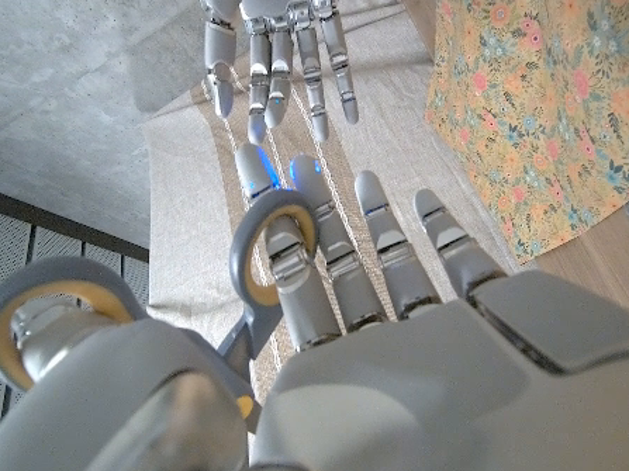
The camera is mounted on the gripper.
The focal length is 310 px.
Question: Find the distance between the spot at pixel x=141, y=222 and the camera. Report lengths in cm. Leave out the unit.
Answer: 160.2

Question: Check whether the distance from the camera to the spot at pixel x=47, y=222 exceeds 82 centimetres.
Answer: yes

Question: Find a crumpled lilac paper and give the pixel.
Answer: not in frame

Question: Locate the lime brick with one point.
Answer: no lime brick in this image

